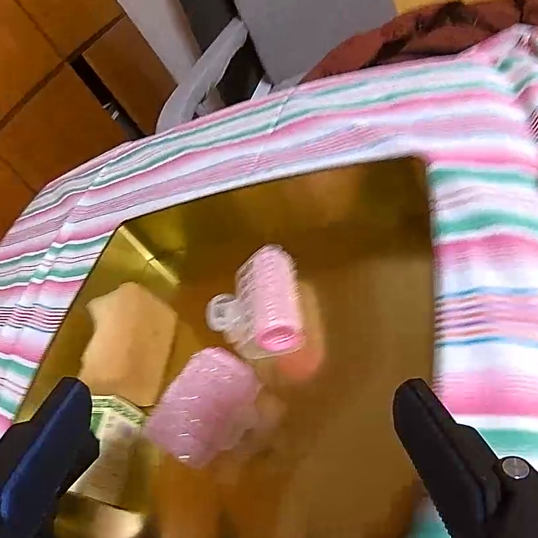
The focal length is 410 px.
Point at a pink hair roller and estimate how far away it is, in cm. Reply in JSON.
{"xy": [204, 414], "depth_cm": 20.1}
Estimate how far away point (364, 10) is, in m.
0.752
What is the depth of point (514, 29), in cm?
33.5
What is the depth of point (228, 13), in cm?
94.7
